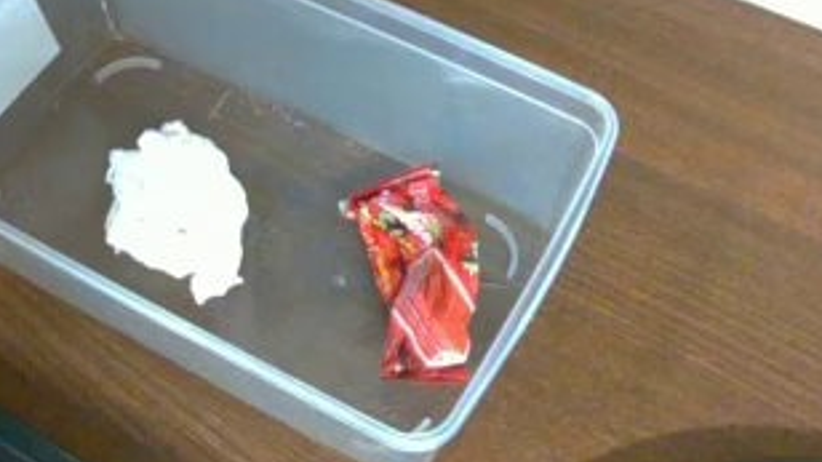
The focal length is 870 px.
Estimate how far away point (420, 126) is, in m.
0.452
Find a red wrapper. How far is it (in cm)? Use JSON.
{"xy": [406, 212], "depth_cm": 43.2}
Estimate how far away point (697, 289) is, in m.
0.453
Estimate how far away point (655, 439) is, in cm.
41.7
